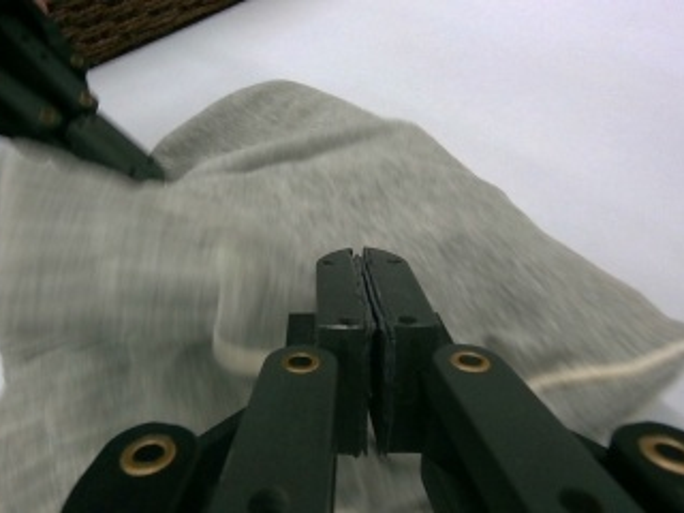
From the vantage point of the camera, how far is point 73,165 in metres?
0.196

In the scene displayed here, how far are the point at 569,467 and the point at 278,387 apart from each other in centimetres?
3.6

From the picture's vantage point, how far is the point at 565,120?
25.8 centimetres

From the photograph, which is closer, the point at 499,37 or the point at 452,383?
the point at 452,383

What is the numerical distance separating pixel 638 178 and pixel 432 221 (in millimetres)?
107

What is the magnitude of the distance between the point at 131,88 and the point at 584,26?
0.313 meters

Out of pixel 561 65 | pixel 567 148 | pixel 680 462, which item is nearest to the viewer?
pixel 680 462

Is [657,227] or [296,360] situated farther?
[657,227]

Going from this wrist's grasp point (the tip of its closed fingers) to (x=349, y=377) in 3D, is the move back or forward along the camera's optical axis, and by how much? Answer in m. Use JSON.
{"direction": "back", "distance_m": 0.033}

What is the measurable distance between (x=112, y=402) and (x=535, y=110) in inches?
10.09

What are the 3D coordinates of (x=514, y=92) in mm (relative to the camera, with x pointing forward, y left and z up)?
(278, -101, 96)

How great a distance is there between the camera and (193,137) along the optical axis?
250mm

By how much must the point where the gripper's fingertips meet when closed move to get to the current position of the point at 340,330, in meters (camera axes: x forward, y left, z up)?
(-0.035, 0.003, -0.004)

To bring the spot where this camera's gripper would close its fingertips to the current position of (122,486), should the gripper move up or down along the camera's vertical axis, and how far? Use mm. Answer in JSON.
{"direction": "down", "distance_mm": 17}

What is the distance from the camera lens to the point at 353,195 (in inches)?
8.55

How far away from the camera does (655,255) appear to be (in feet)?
0.653

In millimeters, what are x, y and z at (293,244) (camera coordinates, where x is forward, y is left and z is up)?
(189, 20, 5)

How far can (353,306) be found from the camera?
0.277 feet

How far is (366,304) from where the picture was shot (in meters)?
0.088

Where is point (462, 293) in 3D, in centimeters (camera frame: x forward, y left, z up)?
(17.9, -4.5, -1.4)

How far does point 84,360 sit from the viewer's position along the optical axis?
0.542 feet

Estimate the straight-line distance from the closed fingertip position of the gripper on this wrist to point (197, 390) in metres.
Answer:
0.081

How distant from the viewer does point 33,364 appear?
0.168 meters

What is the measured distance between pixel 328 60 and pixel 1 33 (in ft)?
0.643

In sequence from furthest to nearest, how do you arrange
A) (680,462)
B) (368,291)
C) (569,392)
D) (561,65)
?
1. (561,65)
2. (569,392)
3. (368,291)
4. (680,462)

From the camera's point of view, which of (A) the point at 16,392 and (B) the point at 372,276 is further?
(A) the point at 16,392

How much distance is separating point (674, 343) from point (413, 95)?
0.189 m
